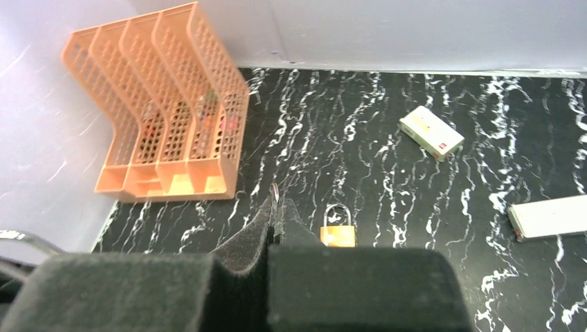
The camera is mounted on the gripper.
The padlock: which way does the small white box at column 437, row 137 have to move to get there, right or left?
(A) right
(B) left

B

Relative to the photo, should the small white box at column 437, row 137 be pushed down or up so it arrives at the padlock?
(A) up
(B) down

B

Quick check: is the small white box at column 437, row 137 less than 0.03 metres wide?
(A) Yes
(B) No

B

